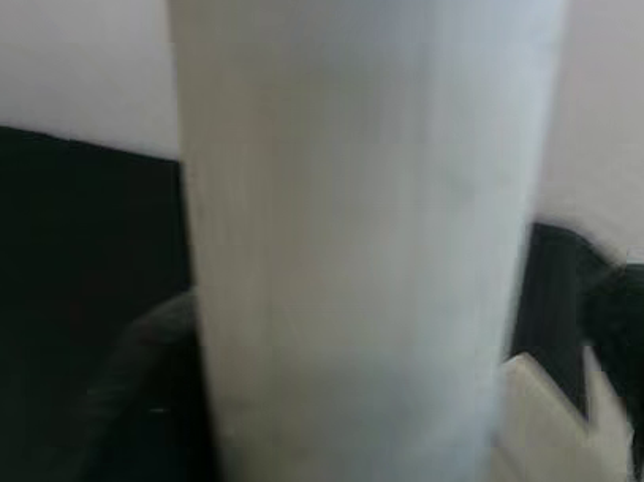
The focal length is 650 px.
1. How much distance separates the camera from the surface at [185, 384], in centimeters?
approximately 7.1 cm
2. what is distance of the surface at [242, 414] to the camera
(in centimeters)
approximately 6.8 cm
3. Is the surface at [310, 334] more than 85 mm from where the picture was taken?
no
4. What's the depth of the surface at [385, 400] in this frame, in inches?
approximately 2.5 in
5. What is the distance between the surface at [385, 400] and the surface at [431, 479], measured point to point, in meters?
approximately 0.015 m
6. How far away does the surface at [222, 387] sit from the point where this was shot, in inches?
approximately 2.7 in
